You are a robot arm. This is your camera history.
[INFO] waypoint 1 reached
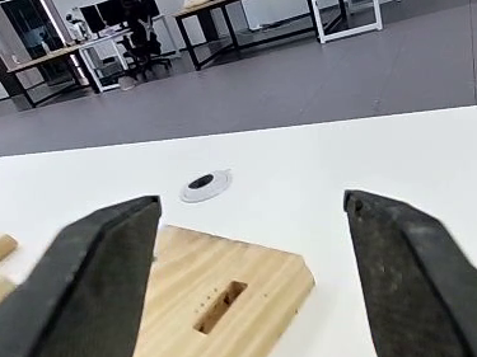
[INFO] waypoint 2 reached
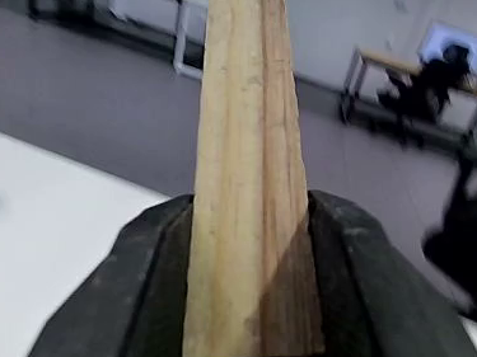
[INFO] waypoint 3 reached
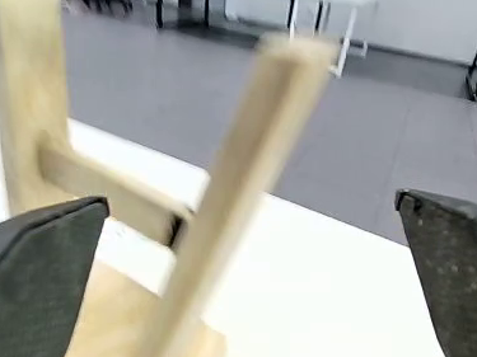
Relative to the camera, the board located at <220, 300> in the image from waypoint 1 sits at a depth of 22.2 cm.
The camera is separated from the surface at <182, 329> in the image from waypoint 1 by 20.8 cm.
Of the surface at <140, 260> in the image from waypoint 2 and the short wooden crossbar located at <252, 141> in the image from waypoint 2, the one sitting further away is the short wooden crossbar located at <252, 141> in the image from waypoint 2.
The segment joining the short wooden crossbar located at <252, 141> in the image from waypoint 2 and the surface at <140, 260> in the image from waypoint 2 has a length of 4.8 cm.
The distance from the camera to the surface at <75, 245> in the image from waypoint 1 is 7.0 cm.
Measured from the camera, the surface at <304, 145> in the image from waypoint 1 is 40.1 cm away.
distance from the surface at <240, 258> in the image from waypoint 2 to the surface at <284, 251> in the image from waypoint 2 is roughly 1.0 cm
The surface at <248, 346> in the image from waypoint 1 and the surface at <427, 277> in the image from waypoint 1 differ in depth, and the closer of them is the surface at <427, 277> in the image from waypoint 1.
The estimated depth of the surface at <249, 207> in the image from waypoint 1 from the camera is 34.4 cm.
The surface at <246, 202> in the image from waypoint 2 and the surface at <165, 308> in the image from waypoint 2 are 3.3 cm apart.
